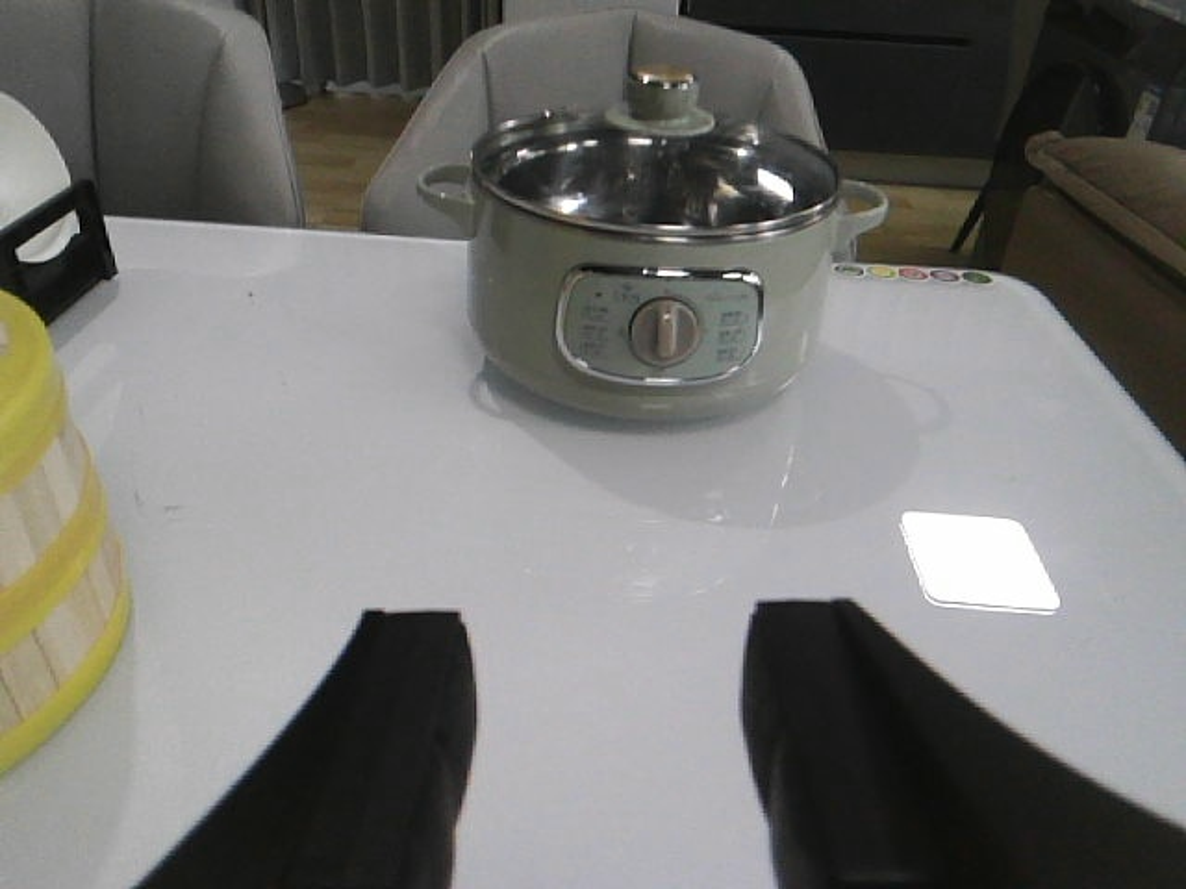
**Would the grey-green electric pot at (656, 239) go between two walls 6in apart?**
no

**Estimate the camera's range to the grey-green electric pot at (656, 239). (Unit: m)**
0.494

